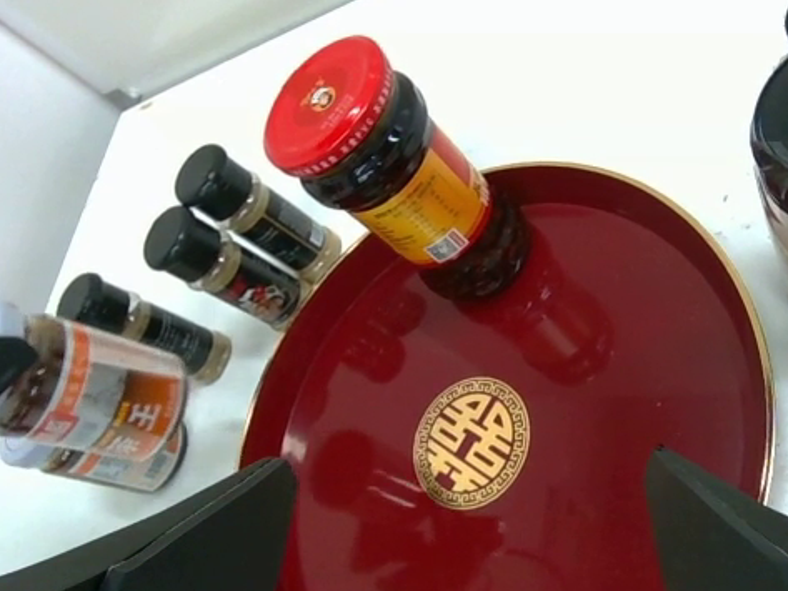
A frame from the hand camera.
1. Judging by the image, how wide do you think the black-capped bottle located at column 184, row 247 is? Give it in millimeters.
34
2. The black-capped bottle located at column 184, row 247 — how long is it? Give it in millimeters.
97
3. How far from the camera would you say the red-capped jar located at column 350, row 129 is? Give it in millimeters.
254
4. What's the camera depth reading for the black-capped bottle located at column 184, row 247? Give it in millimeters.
365
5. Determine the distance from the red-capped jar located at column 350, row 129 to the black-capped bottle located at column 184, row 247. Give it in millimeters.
163
